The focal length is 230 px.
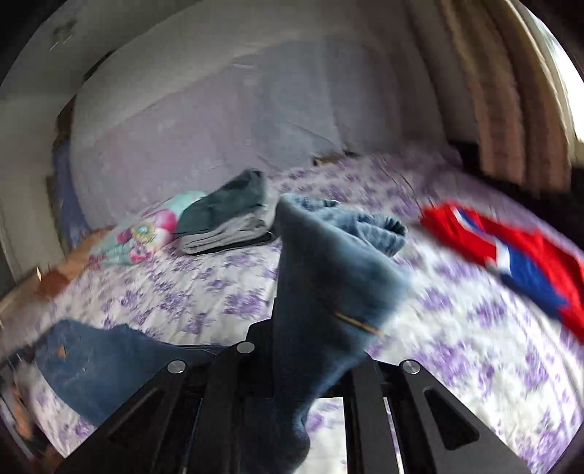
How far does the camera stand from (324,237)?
2.64 inches

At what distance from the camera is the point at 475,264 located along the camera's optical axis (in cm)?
25.6

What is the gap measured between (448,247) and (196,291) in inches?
17.88

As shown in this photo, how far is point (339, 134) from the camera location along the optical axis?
720 millimetres

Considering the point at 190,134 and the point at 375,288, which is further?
the point at 190,134

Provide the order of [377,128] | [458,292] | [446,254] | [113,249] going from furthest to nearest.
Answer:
[377,128] > [113,249] > [446,254] > [458,292]

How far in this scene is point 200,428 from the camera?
0.129ft

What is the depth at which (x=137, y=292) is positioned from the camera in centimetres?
42.8

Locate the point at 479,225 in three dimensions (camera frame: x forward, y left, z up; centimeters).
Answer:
(32.3, -35.7, 4.3)

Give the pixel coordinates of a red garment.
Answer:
(512, 244)

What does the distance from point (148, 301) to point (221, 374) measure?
0.431 meters

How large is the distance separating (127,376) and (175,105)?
3.340 feet

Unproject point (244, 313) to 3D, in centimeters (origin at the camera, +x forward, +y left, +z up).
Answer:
(30.0, 6.8, -9.1)

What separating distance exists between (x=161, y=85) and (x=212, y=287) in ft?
3.248

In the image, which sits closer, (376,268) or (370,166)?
(376,268)

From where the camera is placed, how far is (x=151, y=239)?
587 millimetres

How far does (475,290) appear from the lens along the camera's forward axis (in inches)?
8.46

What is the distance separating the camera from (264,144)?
78.2 cm
